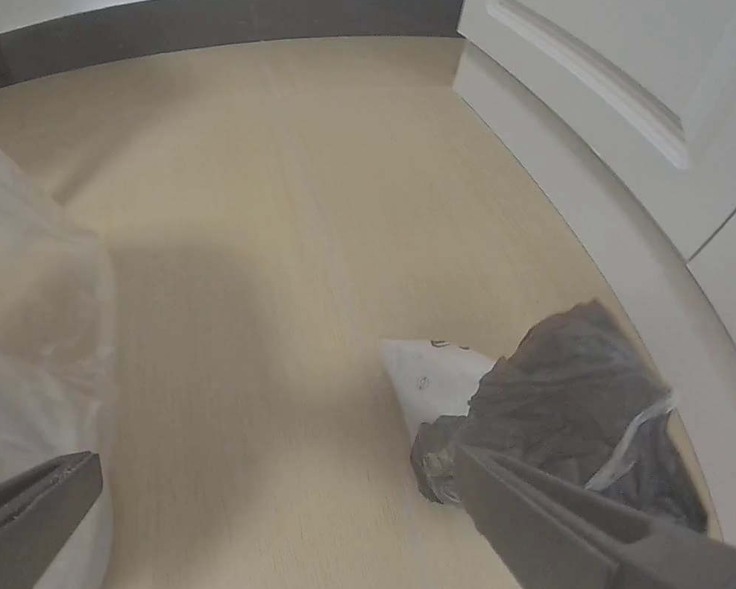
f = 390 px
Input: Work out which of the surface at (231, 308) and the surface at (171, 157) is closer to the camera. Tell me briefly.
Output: The nearer one is the surface at (231, 308).
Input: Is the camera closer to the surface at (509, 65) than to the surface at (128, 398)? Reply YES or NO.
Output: NO
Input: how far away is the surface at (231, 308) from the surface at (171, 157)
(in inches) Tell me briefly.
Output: Approximately 8.2 inches.
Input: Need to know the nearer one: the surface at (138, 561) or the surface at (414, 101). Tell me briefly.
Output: The surface at (138, 561) is closest.
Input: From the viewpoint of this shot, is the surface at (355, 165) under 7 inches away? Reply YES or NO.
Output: NO
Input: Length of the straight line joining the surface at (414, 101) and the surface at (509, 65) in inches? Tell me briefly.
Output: About 5.7 inches.
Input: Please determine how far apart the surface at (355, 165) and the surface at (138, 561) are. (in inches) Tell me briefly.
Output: Close to 15.5 inches.
